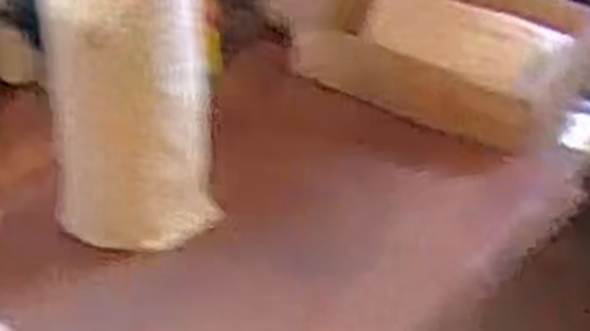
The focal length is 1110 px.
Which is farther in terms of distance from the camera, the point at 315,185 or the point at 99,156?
the point at 315,185

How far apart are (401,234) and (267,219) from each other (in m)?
0.076

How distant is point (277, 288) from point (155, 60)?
0.131 metres

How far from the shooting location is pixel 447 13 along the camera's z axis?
688 millimetres

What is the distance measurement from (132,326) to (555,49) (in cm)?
30.4

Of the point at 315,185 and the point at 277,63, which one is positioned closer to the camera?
the point at 315,185

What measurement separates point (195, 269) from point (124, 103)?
9.9 cm

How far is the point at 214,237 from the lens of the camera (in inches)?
24.07

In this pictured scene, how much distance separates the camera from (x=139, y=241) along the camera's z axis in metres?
0.592

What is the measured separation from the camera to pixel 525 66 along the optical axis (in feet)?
2.215

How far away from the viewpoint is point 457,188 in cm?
61.4

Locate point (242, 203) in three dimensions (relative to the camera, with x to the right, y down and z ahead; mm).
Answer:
(-30, 22, 636)

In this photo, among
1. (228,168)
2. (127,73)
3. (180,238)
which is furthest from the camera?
(228,168)

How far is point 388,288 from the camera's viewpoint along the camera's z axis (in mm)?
554

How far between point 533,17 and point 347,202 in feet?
0.590

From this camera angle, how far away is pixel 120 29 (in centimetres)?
52.8

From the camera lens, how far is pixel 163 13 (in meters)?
0.542

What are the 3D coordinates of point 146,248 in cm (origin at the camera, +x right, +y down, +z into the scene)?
(-8.0, 4.5, 59.5)

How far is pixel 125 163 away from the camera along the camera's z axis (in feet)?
1.872

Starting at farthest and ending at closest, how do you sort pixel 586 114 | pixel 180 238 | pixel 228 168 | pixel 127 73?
pixel 586 114, pixel 228 168, pixel 180 238, pixel 127 73

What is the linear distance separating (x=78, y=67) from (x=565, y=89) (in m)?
0.309

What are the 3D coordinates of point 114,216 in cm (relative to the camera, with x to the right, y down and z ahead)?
(-9.5, 2.7, 58.3)
